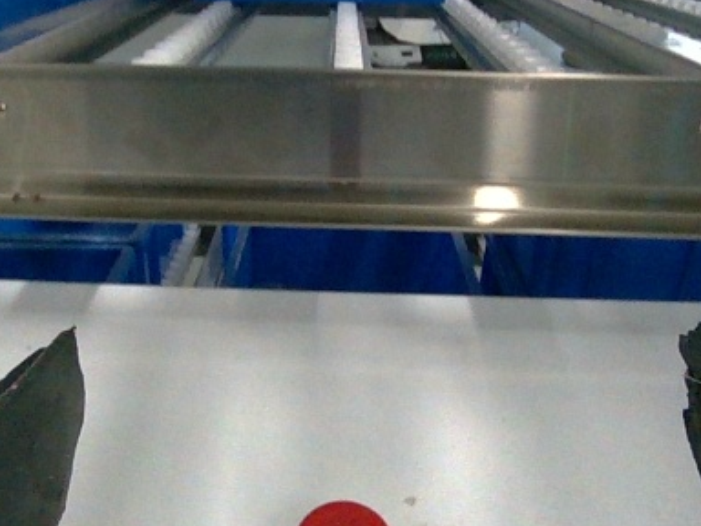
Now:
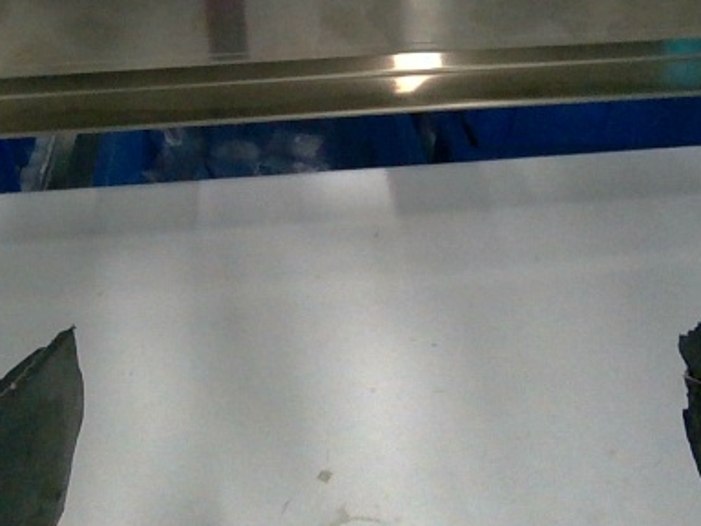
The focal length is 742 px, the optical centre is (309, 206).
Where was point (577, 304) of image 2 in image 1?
[626, 404]
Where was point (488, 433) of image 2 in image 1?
[548, 487]
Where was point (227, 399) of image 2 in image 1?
[333, 439]
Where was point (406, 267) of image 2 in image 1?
[482, 364]
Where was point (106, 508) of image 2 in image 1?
[234, 503]
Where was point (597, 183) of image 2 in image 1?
[645, 321]
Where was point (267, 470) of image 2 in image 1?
[364, 492]
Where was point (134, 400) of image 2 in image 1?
[259, 432]
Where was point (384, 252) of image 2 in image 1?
[464, 353]
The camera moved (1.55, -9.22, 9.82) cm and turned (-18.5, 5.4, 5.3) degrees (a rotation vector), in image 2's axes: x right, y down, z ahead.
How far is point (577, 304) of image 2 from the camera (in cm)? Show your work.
In image 1: (626, 404)
Lens distortion: small
Corrected for the turn = (626, 404) rotated by (18.5, -5.4, -5.3) degrees = (544, 132)
Parallax in y = 132 − 304 = -172 px
Pixels from centre = 132 − 206 = -74 px
Depth = (focal length × move down − pixels from centre × move ahead) / parallax = (742 × (-9.22) − (-74) × 9.82) / (-172) = (-6841.24 − (-726.68)) / (-172) = -6114.56 / (-172) = 35.5 cm
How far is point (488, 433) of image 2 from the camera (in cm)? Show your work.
In image 1: (548, 487)
Lens distortion: small
Corrected for the turn = (548, 487) rotated by (18.5, -5.4, -5.3) degrees = (473, 214)
Parallax in y = 214 − 433 = -219 px
Pixels from centre = 214 − 206 = 8 px
Depth = (focal length × move down − pixels from centre × move ahead) / parallax = (742 × (-9.22) − 8 × 9.82) / (-219) = (-6841.24 − 78.56) / (-219) = -6919.8 / (-219) = 31.6 cm
